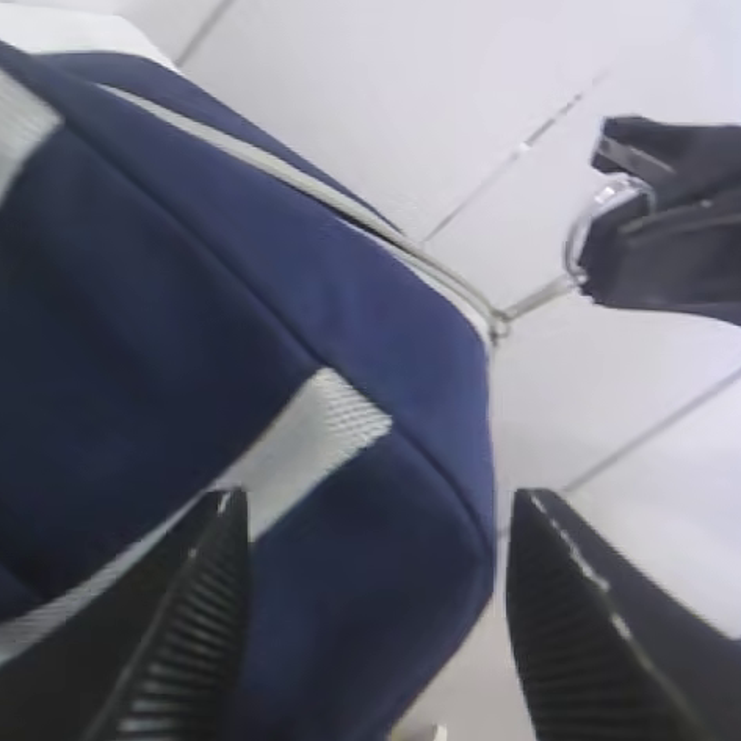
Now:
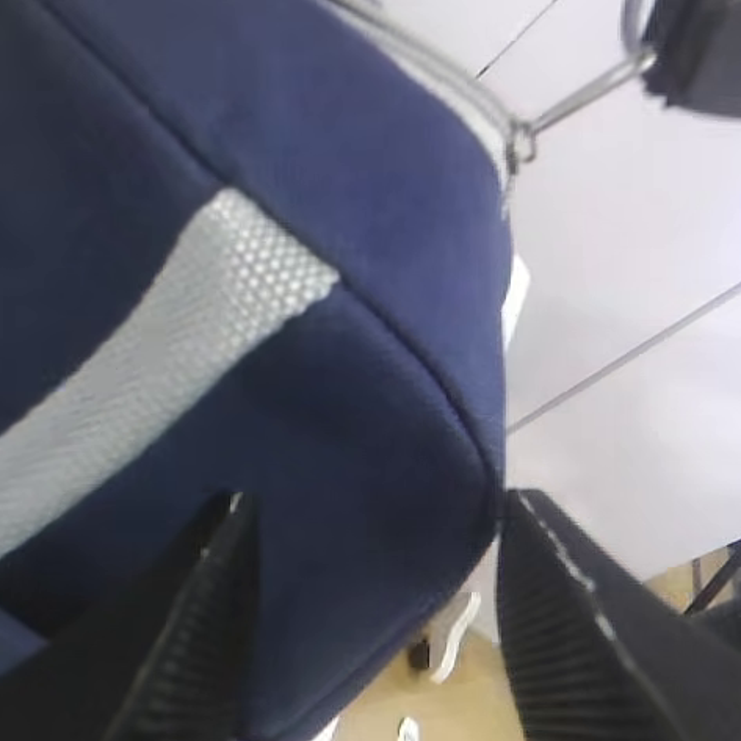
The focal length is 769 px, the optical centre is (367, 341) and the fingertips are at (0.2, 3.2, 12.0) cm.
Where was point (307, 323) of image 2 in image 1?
[372, 452]
